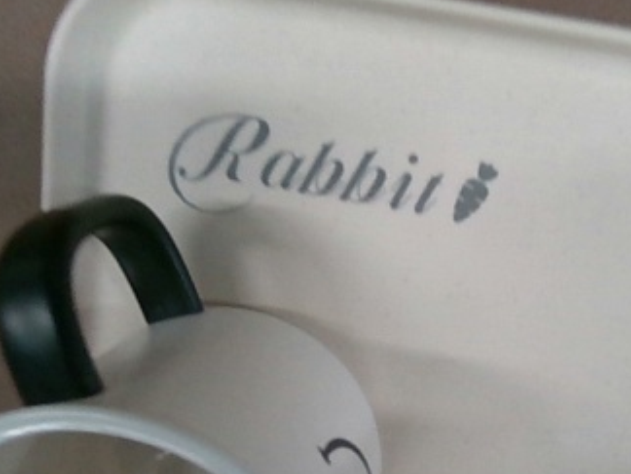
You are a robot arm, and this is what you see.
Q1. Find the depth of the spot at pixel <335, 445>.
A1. 16.8 cm

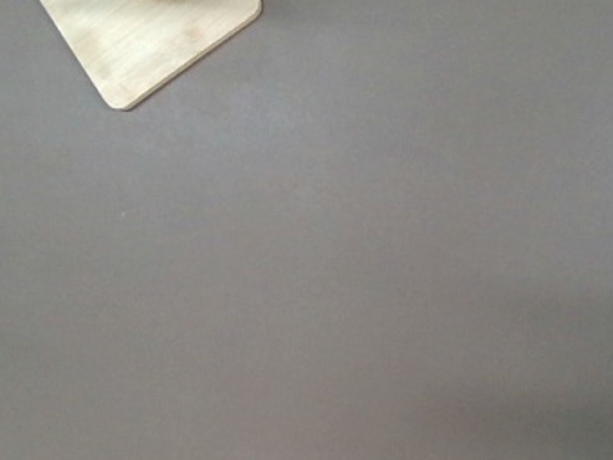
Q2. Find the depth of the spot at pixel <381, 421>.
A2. 62.3 cm

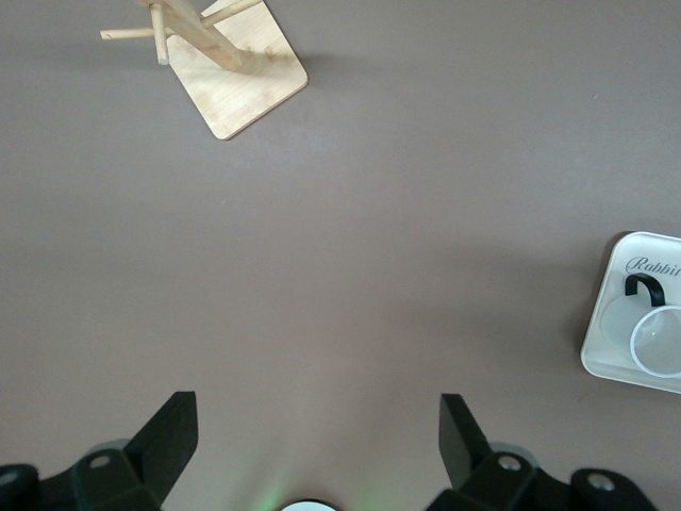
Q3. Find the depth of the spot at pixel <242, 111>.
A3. 59.7 cm

